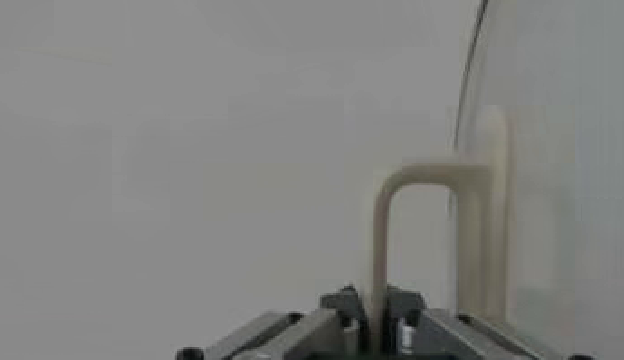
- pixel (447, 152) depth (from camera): 56.8 cm
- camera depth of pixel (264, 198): 60.3 cm
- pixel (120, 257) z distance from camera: 63.7 cm
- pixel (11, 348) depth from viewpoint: 67.2 cm
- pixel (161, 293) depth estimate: 63.8 cm
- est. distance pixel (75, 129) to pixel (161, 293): 19.1 cm
